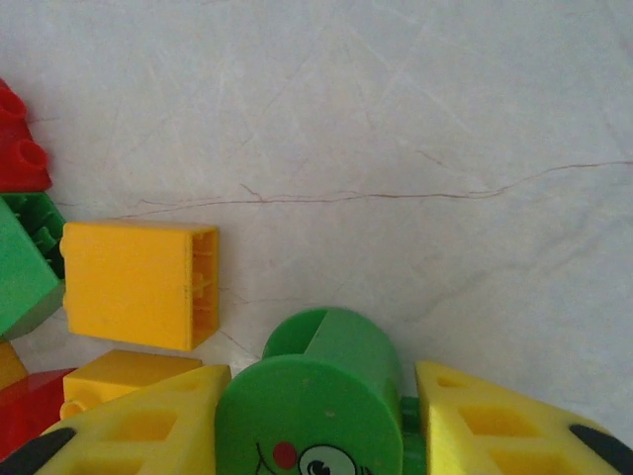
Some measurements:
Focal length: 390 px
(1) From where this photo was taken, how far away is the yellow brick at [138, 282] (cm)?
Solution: 9.9
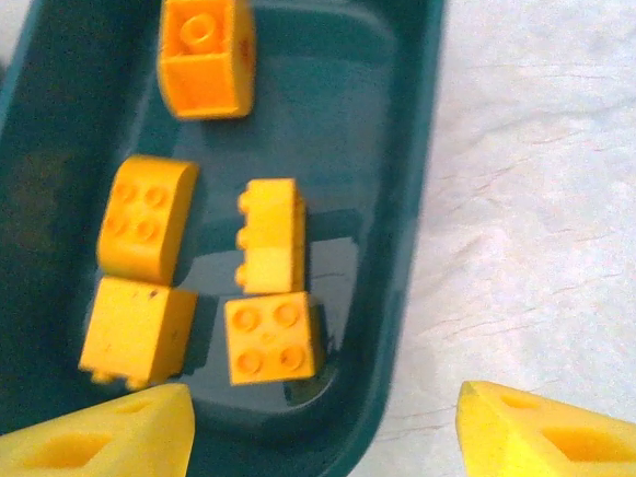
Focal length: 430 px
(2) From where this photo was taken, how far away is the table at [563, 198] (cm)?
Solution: 20.1
